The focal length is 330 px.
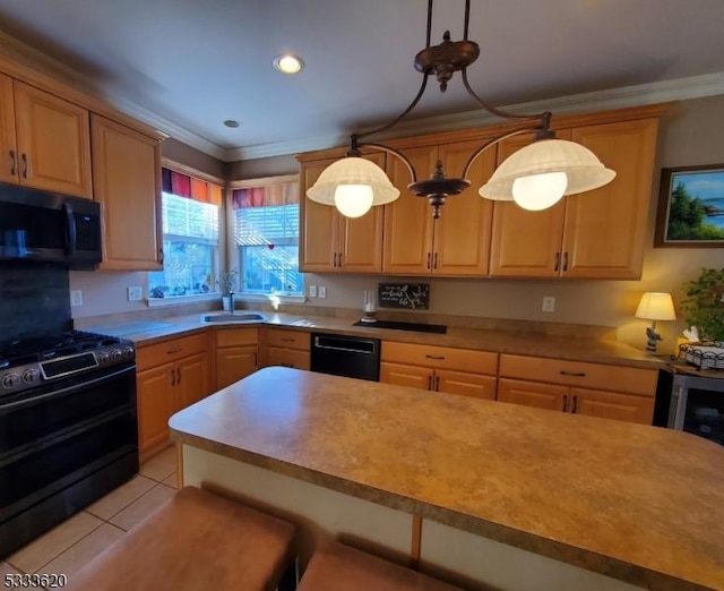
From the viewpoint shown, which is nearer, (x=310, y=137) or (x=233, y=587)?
(x=233, y=587)

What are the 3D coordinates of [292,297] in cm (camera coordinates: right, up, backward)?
(-76, -2, -355)

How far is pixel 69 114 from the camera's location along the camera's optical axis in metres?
1.96

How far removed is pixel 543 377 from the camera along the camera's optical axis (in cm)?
217

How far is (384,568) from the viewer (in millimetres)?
809

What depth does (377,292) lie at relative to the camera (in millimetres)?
3180

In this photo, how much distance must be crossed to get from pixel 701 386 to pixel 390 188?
6.92 feet

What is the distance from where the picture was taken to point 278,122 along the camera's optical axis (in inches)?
115

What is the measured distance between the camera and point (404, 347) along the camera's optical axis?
8.21 ft

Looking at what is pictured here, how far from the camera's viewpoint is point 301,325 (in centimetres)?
283

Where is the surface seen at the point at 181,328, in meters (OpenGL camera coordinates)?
(-1.40, -0.26, -2.54)

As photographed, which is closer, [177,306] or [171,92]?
[171,92]

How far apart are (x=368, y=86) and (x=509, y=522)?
2.54 meters

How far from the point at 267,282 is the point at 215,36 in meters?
2.30

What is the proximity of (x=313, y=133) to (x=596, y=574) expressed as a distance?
3.39 metres

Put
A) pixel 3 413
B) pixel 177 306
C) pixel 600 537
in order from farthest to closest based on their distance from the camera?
pixel 177 306 → pixel 3 413 → pixel 600 537

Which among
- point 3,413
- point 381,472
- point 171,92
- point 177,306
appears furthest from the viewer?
point 177,306

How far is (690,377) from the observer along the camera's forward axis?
72.9 inches

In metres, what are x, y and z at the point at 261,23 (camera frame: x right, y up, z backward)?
(-0.52, 1.42, -1.70)

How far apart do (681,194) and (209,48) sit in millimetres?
3214

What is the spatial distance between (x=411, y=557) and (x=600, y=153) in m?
2.59

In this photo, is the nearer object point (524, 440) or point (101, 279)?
point (524, 440)

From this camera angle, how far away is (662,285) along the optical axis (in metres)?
2.34
